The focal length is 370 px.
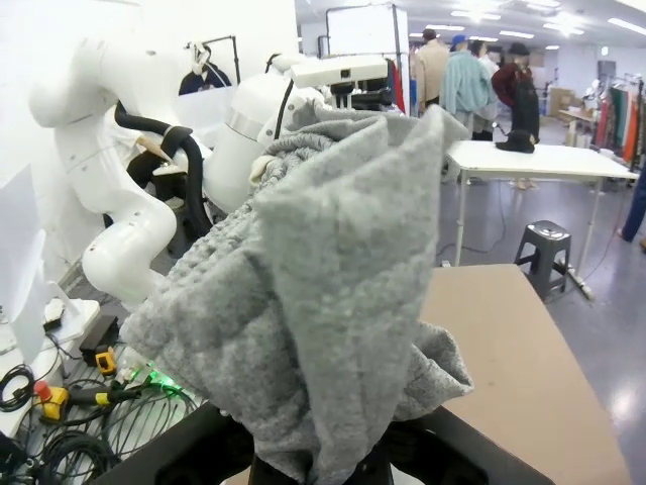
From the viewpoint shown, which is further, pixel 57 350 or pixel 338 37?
pixel 338 37

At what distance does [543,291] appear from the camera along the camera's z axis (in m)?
1.994

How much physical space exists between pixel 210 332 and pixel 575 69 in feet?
24.045

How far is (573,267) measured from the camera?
2.286 metres

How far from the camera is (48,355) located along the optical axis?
0.761m

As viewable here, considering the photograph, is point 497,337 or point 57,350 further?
point 57,350

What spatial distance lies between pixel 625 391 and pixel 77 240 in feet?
13.657

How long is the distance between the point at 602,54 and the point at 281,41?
18.787ft

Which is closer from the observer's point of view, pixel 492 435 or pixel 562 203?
pixel 492 435

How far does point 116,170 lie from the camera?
64.1 cm

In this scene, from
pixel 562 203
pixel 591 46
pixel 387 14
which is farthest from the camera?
pixel 591 46

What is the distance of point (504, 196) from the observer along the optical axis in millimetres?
3538

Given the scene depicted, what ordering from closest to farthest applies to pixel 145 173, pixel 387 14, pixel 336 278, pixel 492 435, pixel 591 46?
pixel 336 278 → pixel 492 435 → pixel 145 173 → pixel 387 14 → pixel 591 46

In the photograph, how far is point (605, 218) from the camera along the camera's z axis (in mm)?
2908

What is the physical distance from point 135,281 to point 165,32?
12.352 feet

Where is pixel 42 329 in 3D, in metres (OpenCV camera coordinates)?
(-0.679, 0.186, 0.687)

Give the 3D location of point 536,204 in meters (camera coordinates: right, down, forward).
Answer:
(2.197, -0.498, 3.323)

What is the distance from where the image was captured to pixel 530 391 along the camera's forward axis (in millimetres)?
509

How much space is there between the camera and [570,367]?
1.752 feet

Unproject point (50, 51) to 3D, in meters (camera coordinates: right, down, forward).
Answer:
(-2.252, -1.667, 2.073)

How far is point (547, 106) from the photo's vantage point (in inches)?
212.39

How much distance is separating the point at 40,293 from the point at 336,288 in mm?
989

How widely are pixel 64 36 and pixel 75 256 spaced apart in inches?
78.53
